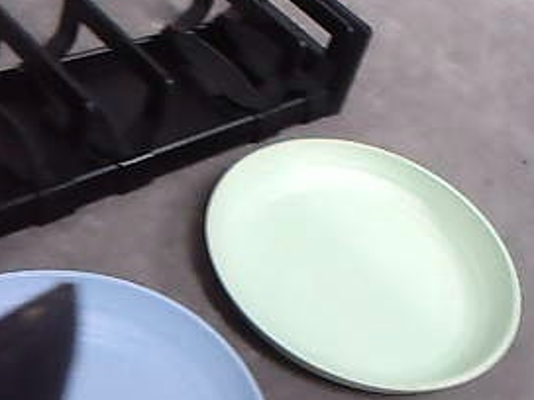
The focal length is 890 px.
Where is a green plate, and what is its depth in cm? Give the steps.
Location: (358, 259)
Edge pixels: (218, 183), (506, 348)
Size in the image = sqrt((506 - 218)^2 + (348 - 183)^2) = 332 px
Actual size ≈ 20.2 cm
Depth = focal length * actual size / size in the image = 890 * 20.2 / 332 = 54.2 cm
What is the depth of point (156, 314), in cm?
46.1
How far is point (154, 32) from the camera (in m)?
0.691
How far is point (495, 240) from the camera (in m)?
0.601
